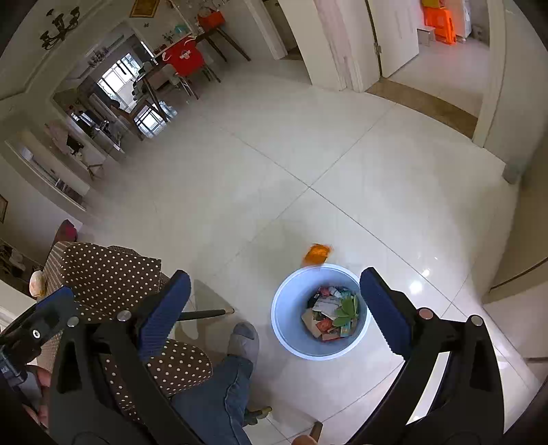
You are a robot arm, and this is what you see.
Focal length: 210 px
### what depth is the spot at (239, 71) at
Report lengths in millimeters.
It's 2264 millimeters away.

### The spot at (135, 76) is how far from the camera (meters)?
I'd say 3.115 meters.

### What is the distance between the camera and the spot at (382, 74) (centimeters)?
Its depth is about 119.5 centimeters.

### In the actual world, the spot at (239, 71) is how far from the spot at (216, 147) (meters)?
They're about 1.525 meters apart.

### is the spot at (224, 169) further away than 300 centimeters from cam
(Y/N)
N.

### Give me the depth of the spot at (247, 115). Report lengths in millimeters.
The depth is 1565 millimeters.

